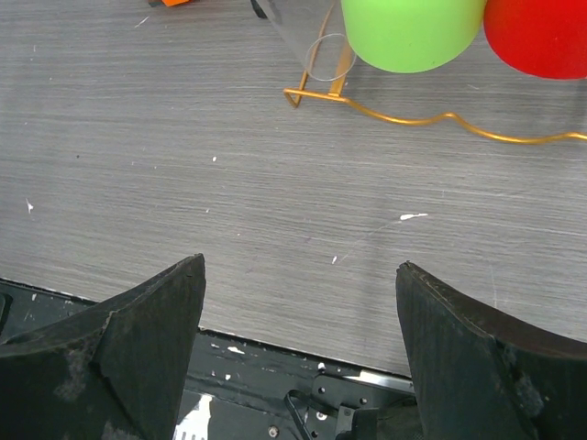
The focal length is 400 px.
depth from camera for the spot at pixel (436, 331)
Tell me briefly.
The camera is separated from the spot at pixel (436, 331) by 10.1 centimetres.
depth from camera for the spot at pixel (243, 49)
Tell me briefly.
The camera is separated from the spot at pixel (243, 49) by 48.6 centimetres.
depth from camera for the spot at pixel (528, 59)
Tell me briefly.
The camera is separated from the spot at pixel (528, 59) by 20.6 centimetres.
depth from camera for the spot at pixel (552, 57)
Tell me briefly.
The camera is separated from the spot at pixel (552, 57) by 19.8 centimetres.
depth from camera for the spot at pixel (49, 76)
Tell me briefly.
The camera is separated from the spot at pixel (49, 76) by 57.7 centimetres.
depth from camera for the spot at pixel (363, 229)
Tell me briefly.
The camera is separated from the spot at pixel (363, 229) by 40.3 centimetres.
